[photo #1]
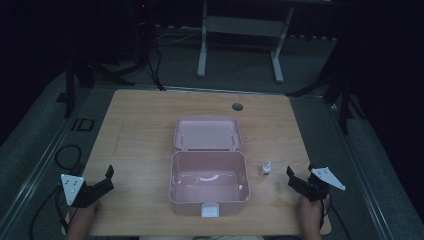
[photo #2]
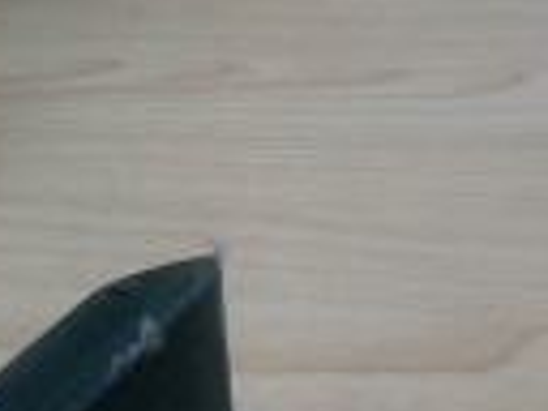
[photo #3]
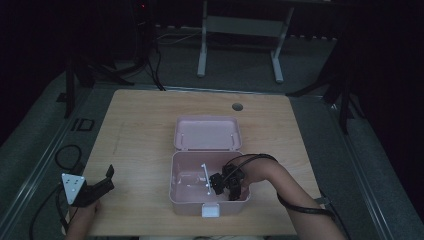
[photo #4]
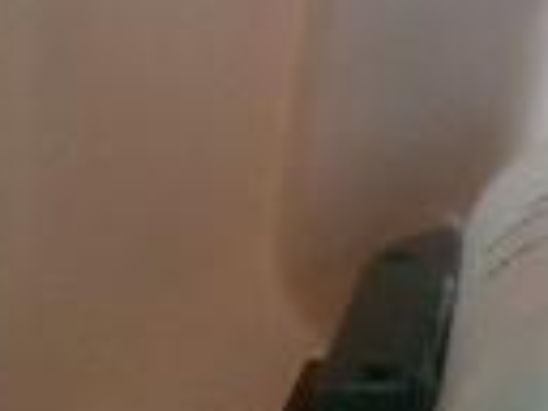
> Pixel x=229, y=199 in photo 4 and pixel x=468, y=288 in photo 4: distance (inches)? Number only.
2.7
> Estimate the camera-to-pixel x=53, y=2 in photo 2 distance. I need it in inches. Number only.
13.2
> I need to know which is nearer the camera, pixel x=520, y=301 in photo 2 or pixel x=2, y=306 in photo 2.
pixel x=520, y=301 in photo 2
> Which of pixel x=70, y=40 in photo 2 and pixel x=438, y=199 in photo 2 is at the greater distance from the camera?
pixel x=70, y=40 in photo 2
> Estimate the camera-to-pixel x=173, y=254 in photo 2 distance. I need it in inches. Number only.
8.4
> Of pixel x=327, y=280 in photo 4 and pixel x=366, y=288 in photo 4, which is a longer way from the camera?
pixel x=327, y=280 in photo 4
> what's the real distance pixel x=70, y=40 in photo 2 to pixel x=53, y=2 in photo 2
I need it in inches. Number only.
1.3
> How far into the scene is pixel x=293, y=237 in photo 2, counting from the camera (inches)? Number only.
8.3
